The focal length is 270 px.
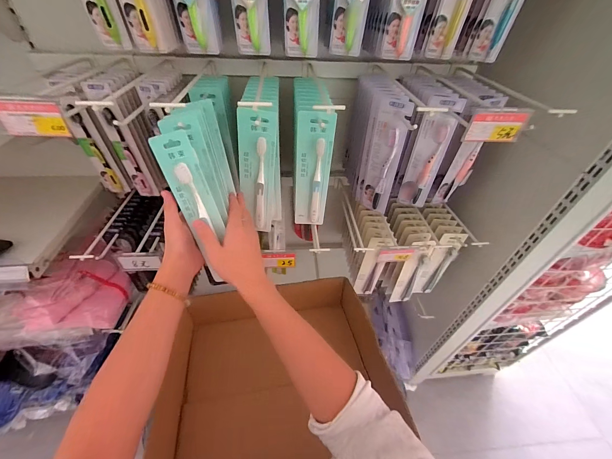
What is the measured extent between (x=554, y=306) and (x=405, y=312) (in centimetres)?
44.8

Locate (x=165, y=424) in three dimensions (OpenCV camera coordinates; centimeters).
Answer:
(-26.8, 37.2, 51.1)

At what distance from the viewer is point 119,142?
49.6 centimetres

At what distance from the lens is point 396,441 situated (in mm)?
272

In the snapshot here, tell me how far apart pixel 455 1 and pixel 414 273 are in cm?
52.5

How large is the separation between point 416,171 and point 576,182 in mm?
243

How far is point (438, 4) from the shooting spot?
40.4 cm

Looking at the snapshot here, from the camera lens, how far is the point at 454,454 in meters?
0.946

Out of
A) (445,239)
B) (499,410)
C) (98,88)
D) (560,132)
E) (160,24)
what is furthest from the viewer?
(499,410)

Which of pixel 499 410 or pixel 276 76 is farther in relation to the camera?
pixel 499 410

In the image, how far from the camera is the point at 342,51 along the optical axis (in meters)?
0.460

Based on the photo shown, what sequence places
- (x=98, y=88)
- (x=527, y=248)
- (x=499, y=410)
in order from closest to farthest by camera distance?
(x=98, y=88) < (x=527, y=248) < (x=499, y=410)

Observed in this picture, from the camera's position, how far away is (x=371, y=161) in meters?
0.534

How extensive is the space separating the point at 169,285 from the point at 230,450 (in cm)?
36.5

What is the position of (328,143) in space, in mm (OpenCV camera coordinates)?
(36, -140, 433)

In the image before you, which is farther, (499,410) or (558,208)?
(499,410)

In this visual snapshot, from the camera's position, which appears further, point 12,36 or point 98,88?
point 12,36

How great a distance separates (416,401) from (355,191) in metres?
0.881

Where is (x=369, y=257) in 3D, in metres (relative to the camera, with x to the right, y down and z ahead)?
(0.151, 0.066, 0.640)

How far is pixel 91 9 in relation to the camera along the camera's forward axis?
0.372 m

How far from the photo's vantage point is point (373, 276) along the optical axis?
709 mm

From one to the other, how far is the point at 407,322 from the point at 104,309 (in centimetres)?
99.0

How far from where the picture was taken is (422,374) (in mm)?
1021
